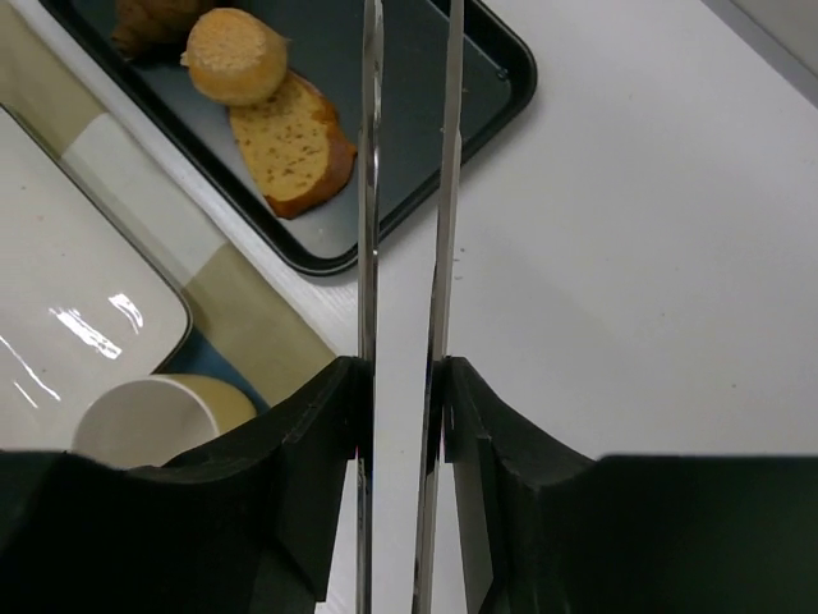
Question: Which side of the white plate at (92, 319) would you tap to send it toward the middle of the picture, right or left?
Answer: Left.

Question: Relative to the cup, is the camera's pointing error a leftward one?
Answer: No.

